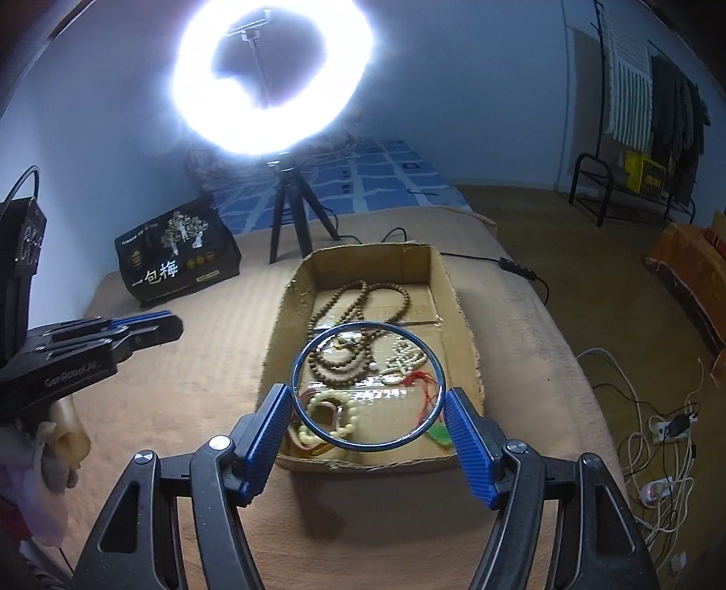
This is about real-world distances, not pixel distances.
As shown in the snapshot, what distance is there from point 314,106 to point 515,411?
1.366 feet

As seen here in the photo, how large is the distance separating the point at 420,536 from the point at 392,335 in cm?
21.7

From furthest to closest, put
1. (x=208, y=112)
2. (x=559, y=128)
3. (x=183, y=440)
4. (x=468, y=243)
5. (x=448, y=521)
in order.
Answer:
(x=559, y=128), (x=468, y=243), (x=208, y=112), (x=183, y=440), (x=448, y=521)

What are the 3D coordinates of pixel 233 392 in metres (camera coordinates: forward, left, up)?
(0.286, 0.150, -0.089)

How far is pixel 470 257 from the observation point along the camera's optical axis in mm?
426

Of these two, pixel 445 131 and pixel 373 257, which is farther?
pixel 445 131

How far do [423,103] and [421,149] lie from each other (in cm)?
30.2

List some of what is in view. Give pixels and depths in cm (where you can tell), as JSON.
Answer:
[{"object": "glaring ring light", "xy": [272, 77]}, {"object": "green pendant", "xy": [442, 435]}, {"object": "thin blue bangle", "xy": [368, 323]}, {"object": "tripod", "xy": [299, 216], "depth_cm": 38.3}, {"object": "dark bag", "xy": [177, 263], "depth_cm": 40.6}, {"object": "cream bracelet", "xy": [336, 408]}]

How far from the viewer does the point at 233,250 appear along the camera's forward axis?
0.44 meters

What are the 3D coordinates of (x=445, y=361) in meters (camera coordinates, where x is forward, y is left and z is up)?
(0.285, -0.085, -0.049)

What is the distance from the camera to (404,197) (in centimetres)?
65.2

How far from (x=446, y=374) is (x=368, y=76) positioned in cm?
159.3

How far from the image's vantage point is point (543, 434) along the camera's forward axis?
0.21 m

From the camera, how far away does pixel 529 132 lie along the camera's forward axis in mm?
1285

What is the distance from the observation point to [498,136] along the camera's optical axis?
1.34m

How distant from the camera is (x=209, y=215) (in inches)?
15.67

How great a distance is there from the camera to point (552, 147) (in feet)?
4.34

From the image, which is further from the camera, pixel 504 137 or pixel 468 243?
pixel 504 137
